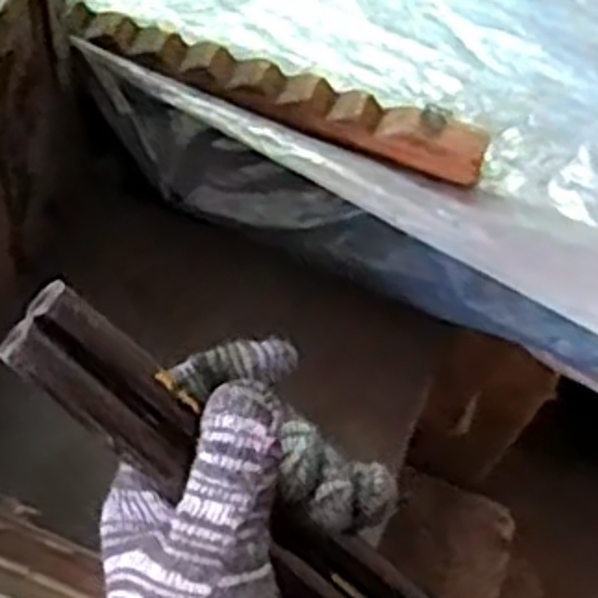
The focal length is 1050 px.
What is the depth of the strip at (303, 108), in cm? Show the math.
Endpoints: (69, 19), (484, 162)
True size ≈ 24.5 cm
Size in the image = √((484 - 69)² + (162 - 19)²) = 439 px
Distance from the camera = focal length · true size / size in the image = 1050 · 24.5 / 439 = 58.6 cm
